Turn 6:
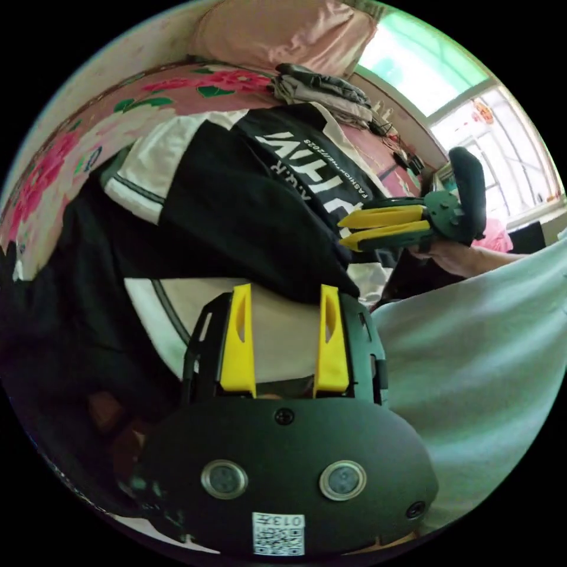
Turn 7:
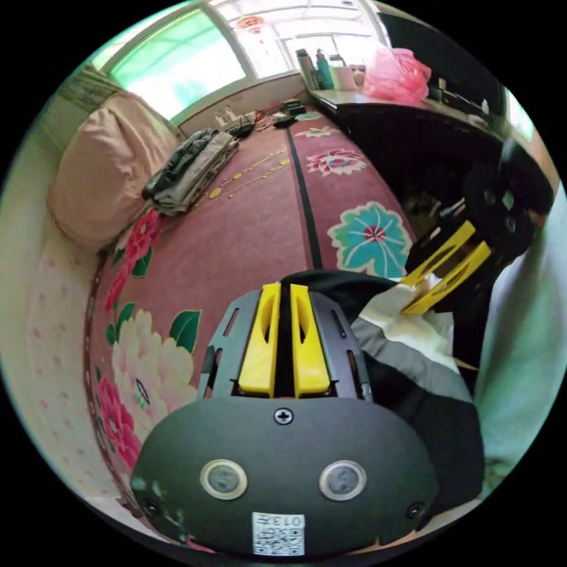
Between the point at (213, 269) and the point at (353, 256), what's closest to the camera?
the point at (353, 256)
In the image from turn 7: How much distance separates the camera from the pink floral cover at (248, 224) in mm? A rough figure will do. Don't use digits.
three hundred sixty-two millimetres
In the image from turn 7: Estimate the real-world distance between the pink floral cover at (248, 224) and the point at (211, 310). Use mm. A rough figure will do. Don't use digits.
two hundred seven millimetres
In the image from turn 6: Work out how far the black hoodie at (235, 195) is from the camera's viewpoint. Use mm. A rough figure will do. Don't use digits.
one hundred seventy-seven millimetres
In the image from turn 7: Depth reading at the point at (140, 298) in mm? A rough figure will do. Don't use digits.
four hundred thirty-nine millimetres
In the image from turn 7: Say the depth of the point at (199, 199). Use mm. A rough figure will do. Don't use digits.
four hundred ninety-five millimetres
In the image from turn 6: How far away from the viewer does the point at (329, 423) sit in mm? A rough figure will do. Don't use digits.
forty-three millimetres
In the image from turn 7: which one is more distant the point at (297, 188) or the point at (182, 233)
the point at (182, 233)
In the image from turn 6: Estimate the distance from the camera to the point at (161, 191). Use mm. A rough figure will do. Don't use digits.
one hundred fifty-two millimetres
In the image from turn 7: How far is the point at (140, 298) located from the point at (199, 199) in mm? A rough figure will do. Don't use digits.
four hundred one millimetres
